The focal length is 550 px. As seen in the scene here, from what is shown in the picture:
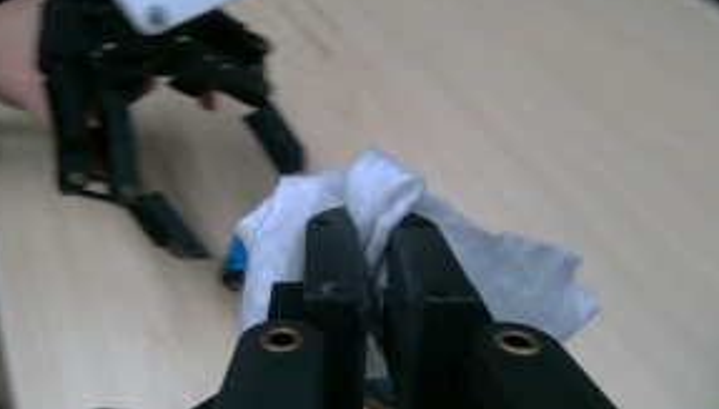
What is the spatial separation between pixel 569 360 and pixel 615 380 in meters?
0.243

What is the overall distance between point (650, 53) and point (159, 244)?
1.331ft

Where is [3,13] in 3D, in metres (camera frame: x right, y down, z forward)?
(-0.178, -0.095, 0.257)

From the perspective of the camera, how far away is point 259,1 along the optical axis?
46.8 centimetres

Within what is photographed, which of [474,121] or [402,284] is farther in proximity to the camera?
[474,121]

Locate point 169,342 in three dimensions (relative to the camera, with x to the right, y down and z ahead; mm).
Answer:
(-97, 70, 269)

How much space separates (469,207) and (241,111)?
0.169m

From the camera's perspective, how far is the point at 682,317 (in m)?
0.302

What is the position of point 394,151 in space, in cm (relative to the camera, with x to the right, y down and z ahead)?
(2.2, -3.5, 36.4)

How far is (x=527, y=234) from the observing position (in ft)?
1.080

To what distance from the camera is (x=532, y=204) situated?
34.4cm

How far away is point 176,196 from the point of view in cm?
32.8

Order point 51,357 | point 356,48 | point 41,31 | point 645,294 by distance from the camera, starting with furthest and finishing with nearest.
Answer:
1. point 356,48
2. point 645,294
3. point 51,357
4. point 41,31

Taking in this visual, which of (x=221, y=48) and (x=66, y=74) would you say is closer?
(x=66, y=74)

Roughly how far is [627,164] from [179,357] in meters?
0.303

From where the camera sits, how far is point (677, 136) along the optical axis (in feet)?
1.282

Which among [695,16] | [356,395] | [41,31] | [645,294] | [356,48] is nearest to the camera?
[356,395]

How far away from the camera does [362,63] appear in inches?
16.58

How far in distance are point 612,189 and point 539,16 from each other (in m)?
0.192

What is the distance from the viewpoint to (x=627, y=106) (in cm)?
40.8

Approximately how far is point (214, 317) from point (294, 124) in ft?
0.501

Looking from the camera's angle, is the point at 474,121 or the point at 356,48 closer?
the point at 474,121

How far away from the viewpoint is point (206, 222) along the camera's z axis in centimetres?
31.7
